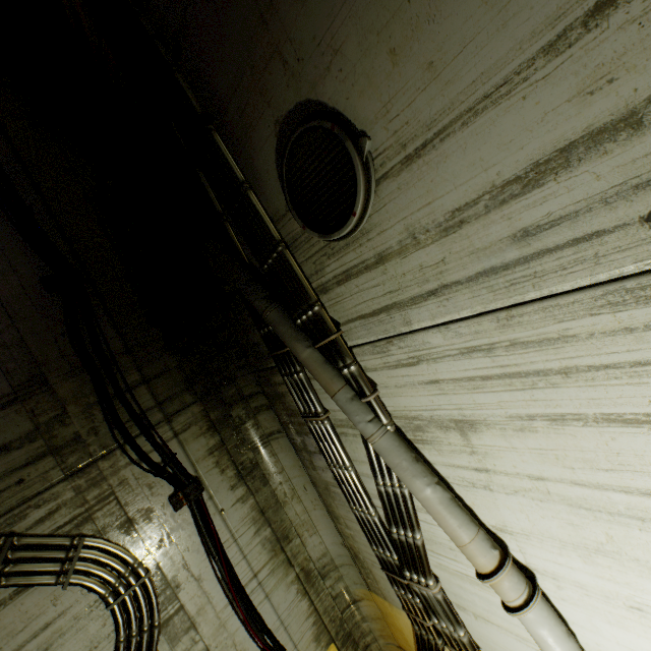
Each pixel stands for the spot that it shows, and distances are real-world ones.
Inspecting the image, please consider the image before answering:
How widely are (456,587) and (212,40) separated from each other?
5380 millimetres

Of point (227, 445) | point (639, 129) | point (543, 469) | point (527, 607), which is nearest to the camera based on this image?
point (639, 129)

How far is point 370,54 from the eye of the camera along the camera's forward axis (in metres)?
1.76

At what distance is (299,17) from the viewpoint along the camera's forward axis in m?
1.96

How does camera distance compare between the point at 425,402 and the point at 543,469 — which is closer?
the point at 543,469

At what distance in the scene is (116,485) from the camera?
12.3 ft

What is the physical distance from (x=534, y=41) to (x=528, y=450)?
2138 millimetres

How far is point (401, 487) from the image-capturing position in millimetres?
2963

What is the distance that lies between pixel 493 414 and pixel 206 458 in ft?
12.2

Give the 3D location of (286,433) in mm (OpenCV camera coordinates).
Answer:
(-561, 1551, 4660)

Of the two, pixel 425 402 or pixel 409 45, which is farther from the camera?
pixel 425 402

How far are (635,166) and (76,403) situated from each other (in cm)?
496

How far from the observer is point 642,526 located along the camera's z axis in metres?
1.79

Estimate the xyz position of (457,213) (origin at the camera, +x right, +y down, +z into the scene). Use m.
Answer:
(0.72, -0.62, 1.79)

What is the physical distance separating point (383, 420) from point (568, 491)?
50.0 inches

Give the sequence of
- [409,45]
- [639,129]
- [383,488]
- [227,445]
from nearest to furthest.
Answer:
[639,129] → [409,45] → [383,488] → [227,445]

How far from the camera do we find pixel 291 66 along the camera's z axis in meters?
2.13

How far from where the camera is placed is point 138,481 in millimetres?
3895

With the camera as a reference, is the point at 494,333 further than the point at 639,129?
Yes

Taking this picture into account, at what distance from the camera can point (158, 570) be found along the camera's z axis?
3820 millimetres

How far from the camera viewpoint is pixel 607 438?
5.67 ft

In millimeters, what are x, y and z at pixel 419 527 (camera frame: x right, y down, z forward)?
(902, 1936, 3121)

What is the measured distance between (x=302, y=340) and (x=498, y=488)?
192 centimetres
